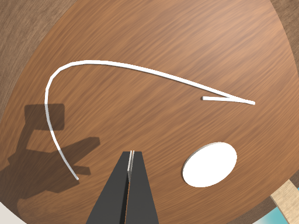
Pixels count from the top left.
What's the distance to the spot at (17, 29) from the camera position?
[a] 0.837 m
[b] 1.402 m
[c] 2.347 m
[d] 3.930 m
[a] 0.837 m
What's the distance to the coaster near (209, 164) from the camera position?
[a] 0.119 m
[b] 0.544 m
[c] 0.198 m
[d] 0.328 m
[c] 0.198 m
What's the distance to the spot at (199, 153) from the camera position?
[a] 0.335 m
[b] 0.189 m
[b] 0.189 m
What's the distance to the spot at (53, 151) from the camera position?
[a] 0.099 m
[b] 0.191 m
[b] 0.191 m
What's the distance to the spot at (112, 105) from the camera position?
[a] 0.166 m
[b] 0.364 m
[a] 0.166 m
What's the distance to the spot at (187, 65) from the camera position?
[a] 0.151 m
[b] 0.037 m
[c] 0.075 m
[a] 0.151 m
